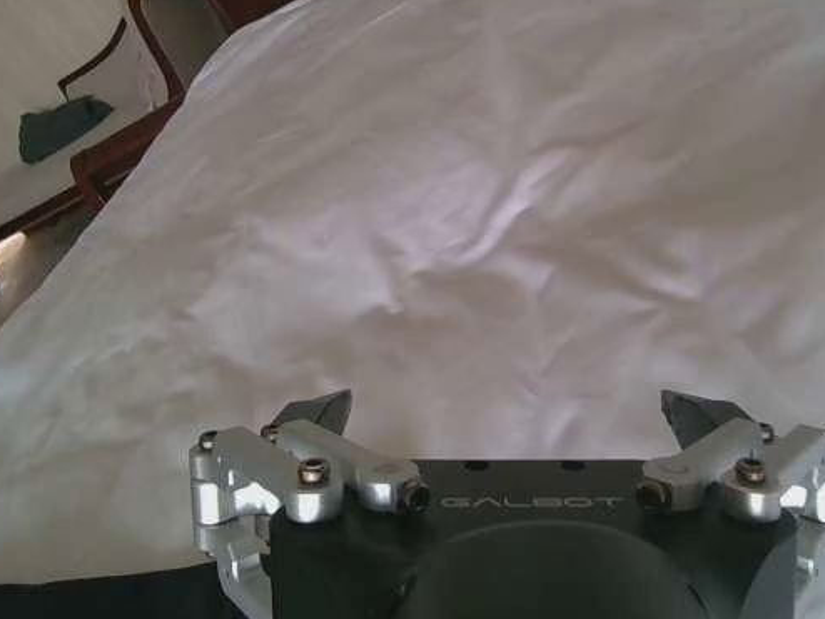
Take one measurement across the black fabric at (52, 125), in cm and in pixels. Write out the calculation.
Physical size ≈ 46.7 cm
Opposite edges: (18, 145), (98, 100)
Size in the image = √((98 - 18)² + (145 - 100)²) = 92 px
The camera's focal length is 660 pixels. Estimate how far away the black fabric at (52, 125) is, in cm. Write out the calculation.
Distance from the camera = focal length · physical size / size in the image = 660 · 46.7 / 92 = 335.0 cm
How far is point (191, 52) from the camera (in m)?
2.927
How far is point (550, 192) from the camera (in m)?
0.442
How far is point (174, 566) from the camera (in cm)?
34.0
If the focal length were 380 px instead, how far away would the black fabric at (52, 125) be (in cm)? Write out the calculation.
Distance from the camera = focal length · physical size / size in the image = 380 · 46.7 / 92 = 192.9 cm
